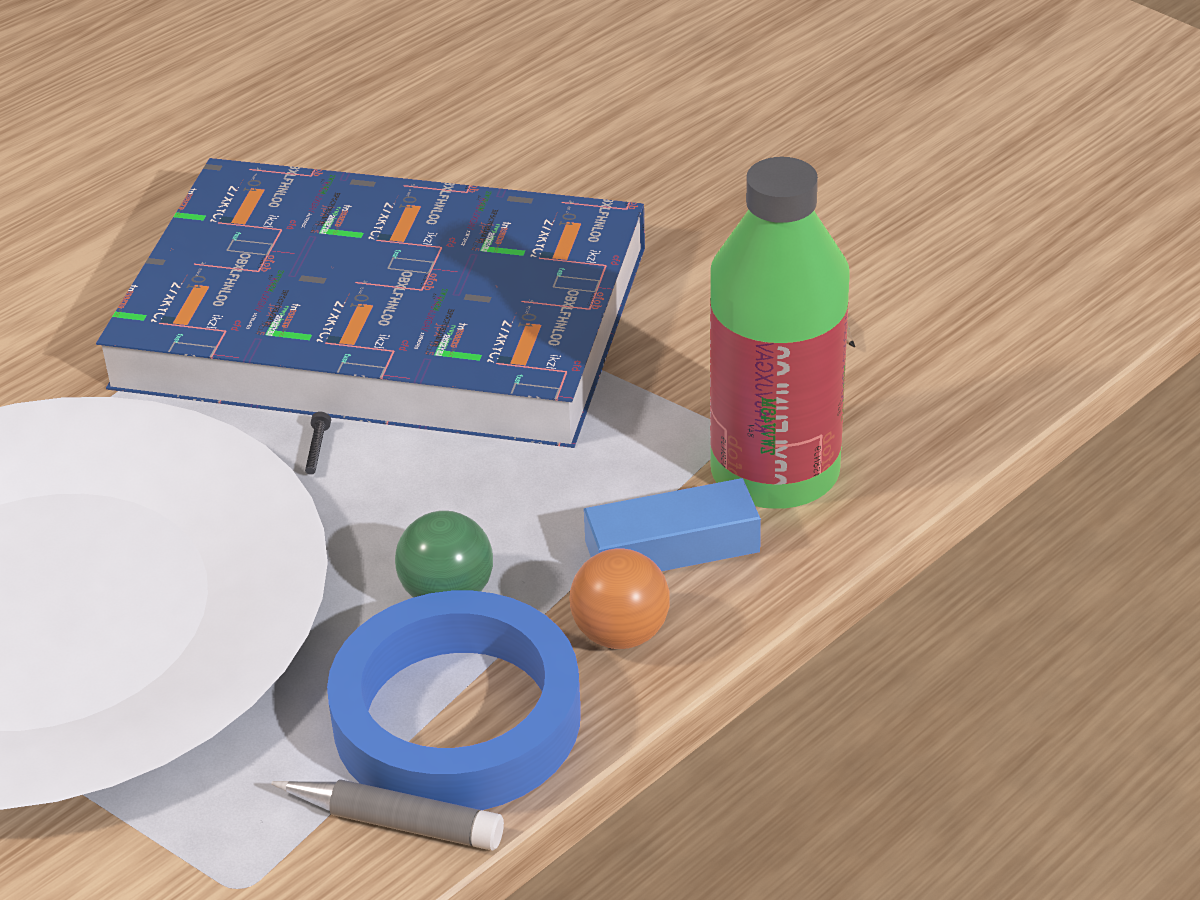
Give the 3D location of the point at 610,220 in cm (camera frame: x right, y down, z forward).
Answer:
(0.5, -11.7, 120.5)

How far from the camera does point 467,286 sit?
116.7 cm

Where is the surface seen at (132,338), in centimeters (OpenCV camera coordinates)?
(-22.6, -5.4, 114.4)

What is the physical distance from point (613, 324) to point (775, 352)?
180mm

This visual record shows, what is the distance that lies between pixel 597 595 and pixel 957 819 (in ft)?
3.97

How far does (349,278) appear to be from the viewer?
1175 mm

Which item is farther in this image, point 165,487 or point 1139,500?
point 1139,500

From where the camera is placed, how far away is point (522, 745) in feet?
3.10

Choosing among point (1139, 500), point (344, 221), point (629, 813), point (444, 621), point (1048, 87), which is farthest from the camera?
point (1139, 500)

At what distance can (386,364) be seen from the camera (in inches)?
44.21

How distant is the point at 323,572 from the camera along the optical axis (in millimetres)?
1034

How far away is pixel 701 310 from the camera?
119.5cm

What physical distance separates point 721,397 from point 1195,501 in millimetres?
1485

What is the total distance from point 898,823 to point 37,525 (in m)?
1.20

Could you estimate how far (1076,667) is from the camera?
88.99 inches

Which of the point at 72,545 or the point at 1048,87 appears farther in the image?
the point at 1048,87

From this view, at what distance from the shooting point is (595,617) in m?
0.99
